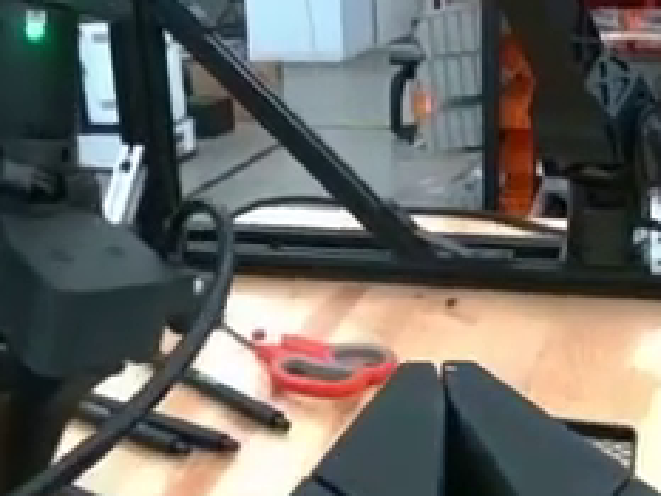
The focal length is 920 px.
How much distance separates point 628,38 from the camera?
2.192m

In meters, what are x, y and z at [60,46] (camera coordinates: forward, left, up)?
(0.322, 0.094, 0.070)

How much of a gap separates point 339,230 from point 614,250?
22.3 centimetres

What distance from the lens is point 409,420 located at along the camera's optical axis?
0.086m

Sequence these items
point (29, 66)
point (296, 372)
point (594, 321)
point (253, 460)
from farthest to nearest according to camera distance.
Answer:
point (594, 321) > point (296, 372) > point (253, 460) > point (29, 66)

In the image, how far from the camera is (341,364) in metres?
0.568

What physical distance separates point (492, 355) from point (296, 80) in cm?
448.9

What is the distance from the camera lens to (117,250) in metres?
0.310

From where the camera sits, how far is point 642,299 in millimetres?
650

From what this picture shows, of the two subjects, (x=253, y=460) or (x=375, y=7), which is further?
(x=375, y=7)

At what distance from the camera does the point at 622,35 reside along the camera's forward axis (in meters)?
2.203

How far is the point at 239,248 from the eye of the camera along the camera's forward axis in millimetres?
764

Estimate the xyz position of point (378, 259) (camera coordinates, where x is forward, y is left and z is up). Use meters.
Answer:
(0.715, -0.038, -0.009)

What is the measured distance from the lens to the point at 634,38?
7.176 feet

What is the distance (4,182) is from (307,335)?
1.125 feet

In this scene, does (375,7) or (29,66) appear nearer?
(29,66)

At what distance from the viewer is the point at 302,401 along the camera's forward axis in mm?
540

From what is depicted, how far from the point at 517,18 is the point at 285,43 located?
473.3cm

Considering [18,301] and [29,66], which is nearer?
[18,301]

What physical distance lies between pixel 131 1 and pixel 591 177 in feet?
1.203

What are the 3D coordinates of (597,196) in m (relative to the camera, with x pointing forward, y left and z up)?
(0.659, -0.192, 0.037)

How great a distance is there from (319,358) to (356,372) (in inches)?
1.28

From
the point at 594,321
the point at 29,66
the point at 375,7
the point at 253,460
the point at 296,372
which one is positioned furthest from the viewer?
the point at 375,7
